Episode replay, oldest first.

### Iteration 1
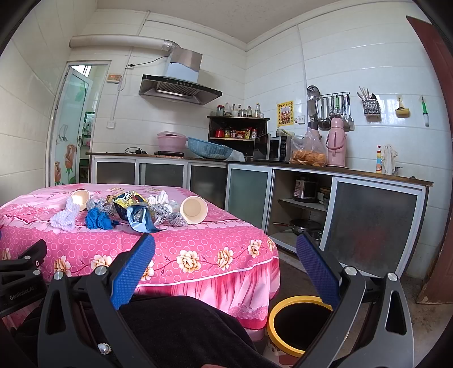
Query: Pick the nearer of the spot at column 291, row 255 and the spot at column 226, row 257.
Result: The spot at column 226, row 257.

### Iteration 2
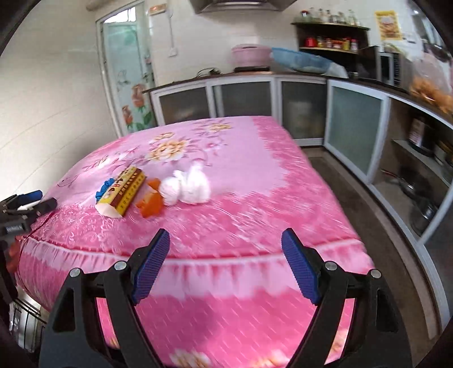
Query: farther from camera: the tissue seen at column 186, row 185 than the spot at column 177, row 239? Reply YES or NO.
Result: YES.
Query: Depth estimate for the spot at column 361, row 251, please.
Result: 17.1 cm.
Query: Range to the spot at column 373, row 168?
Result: 76.2 cm.
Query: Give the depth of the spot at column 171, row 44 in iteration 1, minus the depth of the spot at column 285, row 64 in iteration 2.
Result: 48.9 cm.
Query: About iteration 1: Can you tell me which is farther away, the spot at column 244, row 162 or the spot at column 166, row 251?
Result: The spot at column 244, row 162.
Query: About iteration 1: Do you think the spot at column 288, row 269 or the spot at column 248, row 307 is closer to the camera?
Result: The spot at column 248, row 307.
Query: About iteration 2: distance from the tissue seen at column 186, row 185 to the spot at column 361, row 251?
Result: 27.9 cm.
